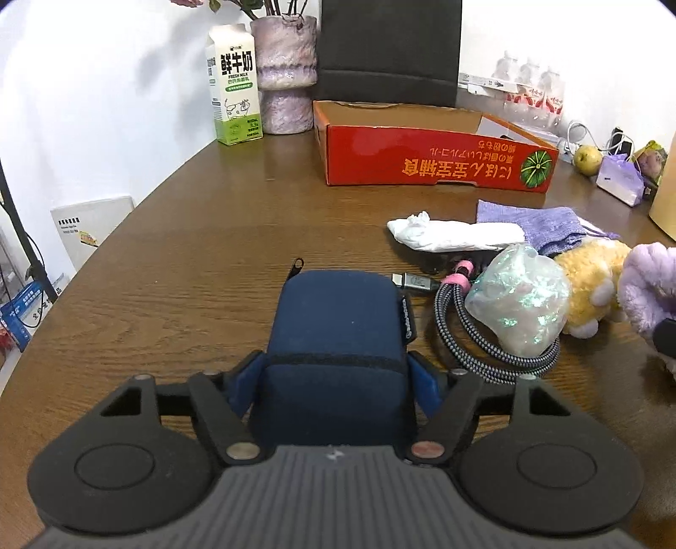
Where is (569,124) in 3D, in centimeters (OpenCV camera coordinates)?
(53.1, -35.7, 50.3)

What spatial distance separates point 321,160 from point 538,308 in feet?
1.120

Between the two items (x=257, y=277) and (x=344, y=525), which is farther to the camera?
(x=257, y=277)

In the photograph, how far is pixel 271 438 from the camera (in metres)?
0.110

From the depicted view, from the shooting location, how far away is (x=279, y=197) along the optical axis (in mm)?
330

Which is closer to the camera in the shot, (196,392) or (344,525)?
(344,525)

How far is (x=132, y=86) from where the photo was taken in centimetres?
55.0

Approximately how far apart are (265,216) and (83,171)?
845 millimetres

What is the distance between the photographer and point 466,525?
3.7 cm

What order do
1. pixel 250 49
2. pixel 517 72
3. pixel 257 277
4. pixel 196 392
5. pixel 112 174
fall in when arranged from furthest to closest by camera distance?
1. pixel 112 174
2. pixel 517 72
3. pixel 250 49
4. pixel 257 277
5. pixel 196 392

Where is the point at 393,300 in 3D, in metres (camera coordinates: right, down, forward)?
(0.030, 0.010, 0.164)

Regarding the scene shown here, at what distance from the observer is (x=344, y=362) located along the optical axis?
0.426ft

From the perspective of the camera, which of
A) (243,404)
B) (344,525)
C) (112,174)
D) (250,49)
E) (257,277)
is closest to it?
(344,525)

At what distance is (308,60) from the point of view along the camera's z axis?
466 mm

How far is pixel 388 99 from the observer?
500mm

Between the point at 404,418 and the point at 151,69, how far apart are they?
84.5 centimetres

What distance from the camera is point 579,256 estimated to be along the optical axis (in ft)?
0.534

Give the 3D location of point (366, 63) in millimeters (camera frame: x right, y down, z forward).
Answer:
(53, -390, 463)

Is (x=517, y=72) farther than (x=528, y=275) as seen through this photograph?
Yes

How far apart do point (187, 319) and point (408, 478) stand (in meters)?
0.180

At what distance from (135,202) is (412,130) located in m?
0.813

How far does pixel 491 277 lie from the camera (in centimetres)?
15.4

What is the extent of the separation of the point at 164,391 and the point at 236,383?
28 mm
